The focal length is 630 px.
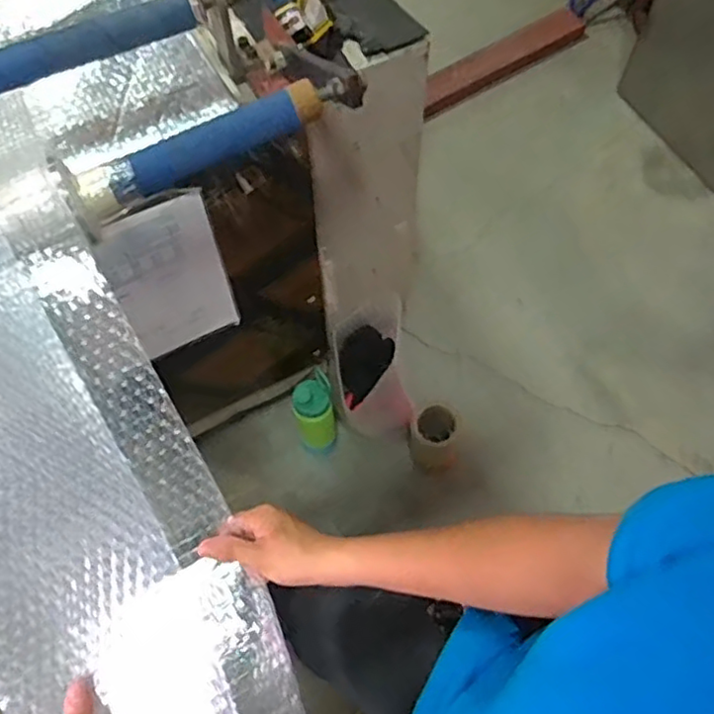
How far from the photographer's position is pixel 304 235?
2.907 ft

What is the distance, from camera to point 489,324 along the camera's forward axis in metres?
1.365

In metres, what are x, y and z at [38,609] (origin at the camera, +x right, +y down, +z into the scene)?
(-0.256, 0.202, 0.508)

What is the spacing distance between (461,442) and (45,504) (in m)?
0.814

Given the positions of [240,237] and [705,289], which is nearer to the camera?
[240,237]

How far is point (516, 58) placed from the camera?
1786mm

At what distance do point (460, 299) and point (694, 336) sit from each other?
50.2cm

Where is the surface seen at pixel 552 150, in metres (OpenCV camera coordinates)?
(0.506, -0.534, 1.641)

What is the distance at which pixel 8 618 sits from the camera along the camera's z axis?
500mm

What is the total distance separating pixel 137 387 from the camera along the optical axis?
20.76 inches

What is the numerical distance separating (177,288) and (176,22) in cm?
32.6

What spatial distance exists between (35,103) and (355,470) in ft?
2.746

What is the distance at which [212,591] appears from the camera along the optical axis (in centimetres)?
54.4

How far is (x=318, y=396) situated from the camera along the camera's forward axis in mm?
1158

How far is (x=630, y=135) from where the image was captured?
5.446 feet

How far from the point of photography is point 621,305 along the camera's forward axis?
1.384 m

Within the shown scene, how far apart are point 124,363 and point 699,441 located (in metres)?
1.187

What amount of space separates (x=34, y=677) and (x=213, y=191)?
521 millimetres

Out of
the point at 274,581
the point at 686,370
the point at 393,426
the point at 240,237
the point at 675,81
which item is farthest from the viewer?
the point at 675,81

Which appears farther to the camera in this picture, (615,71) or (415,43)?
(615,71)

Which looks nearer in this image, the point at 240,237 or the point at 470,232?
the point at 240,237

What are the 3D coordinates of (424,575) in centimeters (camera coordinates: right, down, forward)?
(5.2, 16.7, 48.6)

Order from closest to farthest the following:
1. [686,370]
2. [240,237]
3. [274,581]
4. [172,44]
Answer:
1. [274,581]
2. [172,44]
3. [240,237]
4. [686,370]
